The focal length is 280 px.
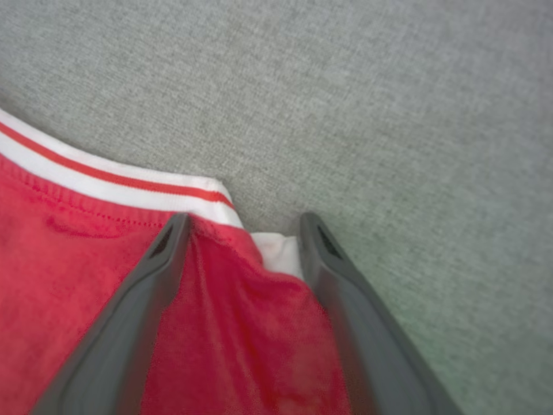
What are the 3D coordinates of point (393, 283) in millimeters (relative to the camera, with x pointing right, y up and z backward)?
(39, -25, -99)

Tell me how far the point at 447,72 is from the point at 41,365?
176mm

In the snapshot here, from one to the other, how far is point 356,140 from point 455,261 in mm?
52

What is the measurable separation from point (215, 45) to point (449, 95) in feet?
0.275

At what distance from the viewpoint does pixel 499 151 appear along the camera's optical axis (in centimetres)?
10.2

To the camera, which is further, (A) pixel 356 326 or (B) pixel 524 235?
(B) pixel 524 235

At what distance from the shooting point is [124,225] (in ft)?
0.306

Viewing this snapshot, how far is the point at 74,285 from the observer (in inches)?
3.53

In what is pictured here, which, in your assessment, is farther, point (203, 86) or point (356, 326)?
point (203, 86)

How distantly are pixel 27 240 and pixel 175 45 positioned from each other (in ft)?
0.294

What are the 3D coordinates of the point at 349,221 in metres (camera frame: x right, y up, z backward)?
(0.024, -0.005, -0.098)

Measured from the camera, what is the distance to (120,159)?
95mm

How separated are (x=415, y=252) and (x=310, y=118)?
0.188ft

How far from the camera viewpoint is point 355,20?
0.102 m

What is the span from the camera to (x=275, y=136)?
0.098m

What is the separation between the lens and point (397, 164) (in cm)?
10.0

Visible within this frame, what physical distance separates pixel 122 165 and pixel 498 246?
0.132 metres

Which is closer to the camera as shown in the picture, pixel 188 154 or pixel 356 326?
pixel 356 326

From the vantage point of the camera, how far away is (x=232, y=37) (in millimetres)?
99

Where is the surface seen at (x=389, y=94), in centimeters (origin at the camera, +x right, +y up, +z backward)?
(3.8, 3.9, -10.1)

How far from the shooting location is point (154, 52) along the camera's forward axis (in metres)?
0.097
